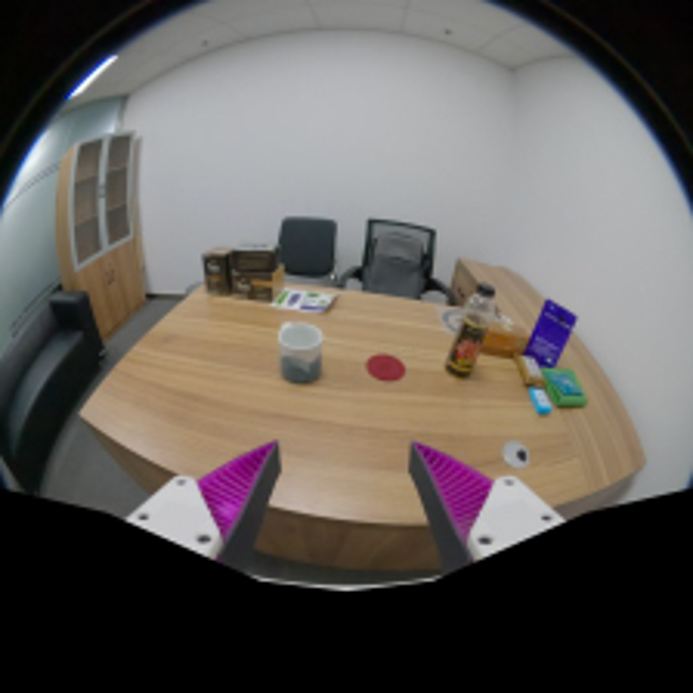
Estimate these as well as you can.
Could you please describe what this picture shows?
A gripper with two magenta-lined fingers faces a wooden office table holding a mug, a bottle, a flat round piece and several packages, with chairs and a cabinet in the room behind.
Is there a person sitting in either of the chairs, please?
No, both chairs are empty.
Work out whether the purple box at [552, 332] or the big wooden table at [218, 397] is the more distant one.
The purple box.
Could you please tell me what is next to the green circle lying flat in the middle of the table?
The circle lying flat in the middle of the table is actually red, and a mug is to its left.
